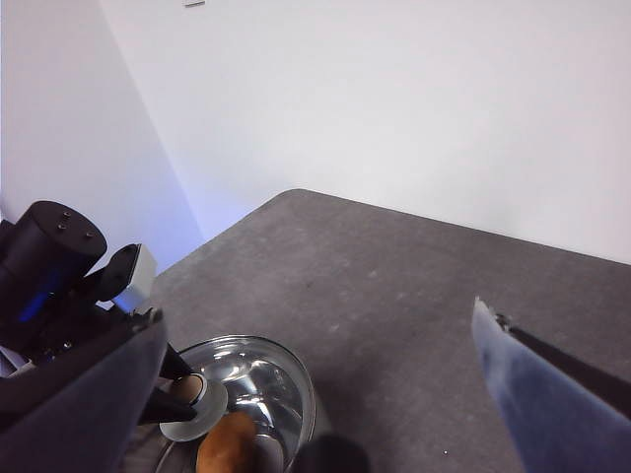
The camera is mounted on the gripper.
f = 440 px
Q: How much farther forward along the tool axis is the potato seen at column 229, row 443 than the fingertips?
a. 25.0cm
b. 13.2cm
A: a. 25.0cm
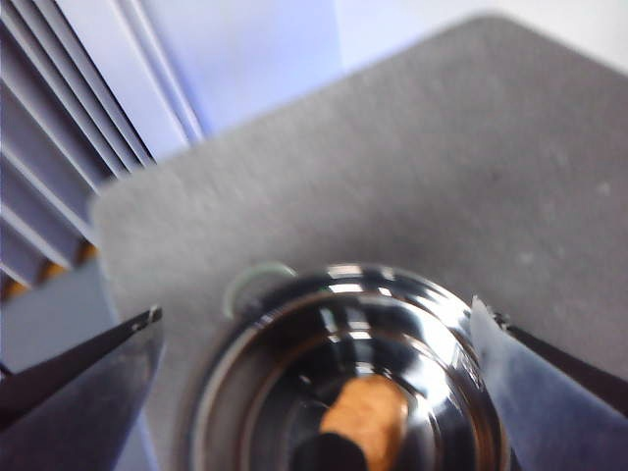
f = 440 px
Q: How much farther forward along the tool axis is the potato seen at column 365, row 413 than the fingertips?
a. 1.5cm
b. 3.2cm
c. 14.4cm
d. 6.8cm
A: c. 14.4cm
